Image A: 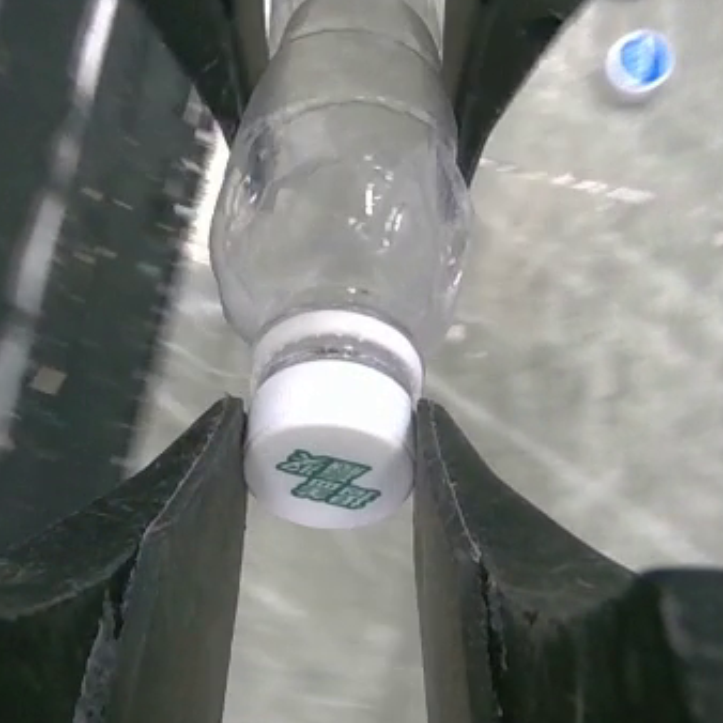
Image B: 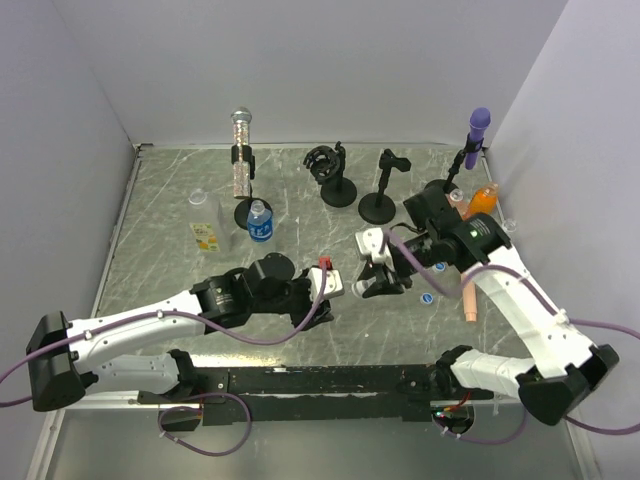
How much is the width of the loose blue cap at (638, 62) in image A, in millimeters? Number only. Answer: 32
